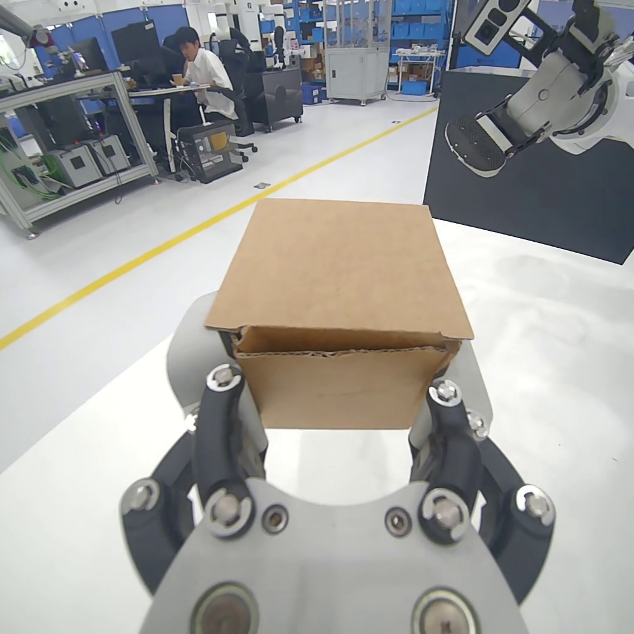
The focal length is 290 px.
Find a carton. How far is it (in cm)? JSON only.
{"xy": [338, 299], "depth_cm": 9.8}
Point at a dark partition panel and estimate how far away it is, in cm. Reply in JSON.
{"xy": [538, 195], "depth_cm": 93.9}
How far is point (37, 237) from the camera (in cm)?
205.4
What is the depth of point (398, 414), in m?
0.13
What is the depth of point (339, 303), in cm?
9.7
